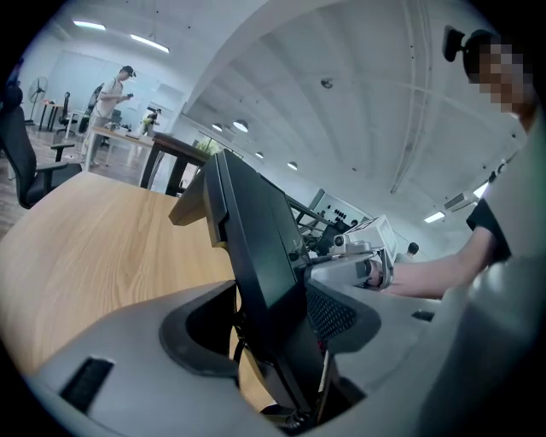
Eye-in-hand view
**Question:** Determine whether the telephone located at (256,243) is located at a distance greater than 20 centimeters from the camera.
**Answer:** no

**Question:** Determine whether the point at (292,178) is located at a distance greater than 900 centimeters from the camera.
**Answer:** no

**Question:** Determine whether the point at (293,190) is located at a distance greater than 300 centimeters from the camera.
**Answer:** yes

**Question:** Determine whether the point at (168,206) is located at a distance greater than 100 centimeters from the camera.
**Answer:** no

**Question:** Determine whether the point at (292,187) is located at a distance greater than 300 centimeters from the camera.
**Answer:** yes

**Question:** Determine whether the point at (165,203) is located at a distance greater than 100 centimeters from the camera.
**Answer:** no

